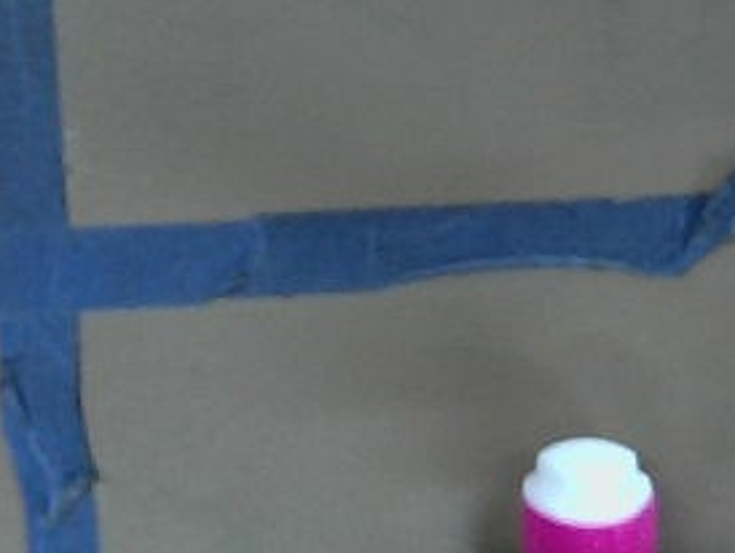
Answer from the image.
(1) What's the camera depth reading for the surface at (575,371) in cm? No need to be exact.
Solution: about 15 centimeters
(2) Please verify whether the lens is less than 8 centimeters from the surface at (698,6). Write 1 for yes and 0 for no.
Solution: 0
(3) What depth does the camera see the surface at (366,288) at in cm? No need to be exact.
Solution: about 15 centimeters
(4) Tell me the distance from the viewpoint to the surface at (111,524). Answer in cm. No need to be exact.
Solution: about 16 centimeters
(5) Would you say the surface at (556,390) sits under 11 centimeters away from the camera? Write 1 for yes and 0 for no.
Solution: 0
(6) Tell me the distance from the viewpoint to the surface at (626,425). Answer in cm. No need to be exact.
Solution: about 15 centimeters
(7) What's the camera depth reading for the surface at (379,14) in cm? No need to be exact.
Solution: about 14 centimeters
